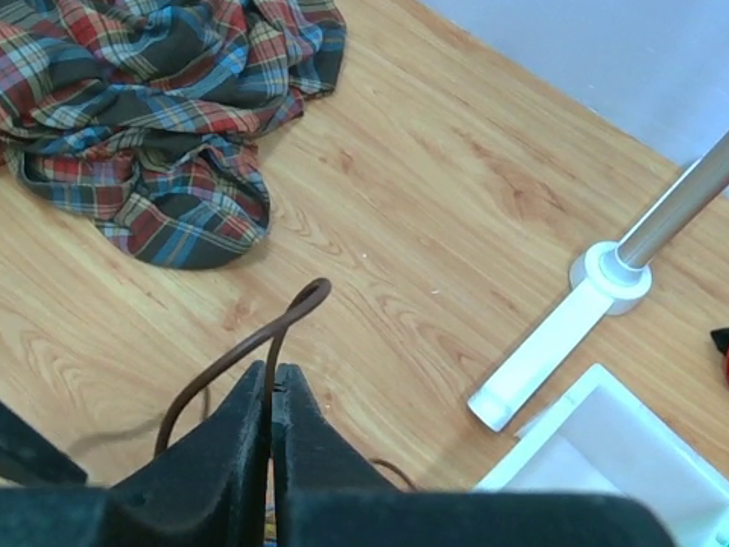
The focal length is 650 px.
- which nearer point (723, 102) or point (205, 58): point (205, 58)
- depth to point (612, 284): 0.54 meters
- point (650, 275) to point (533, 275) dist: 0.09 meters
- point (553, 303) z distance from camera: 0.55 meters
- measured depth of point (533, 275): 0.56 meters
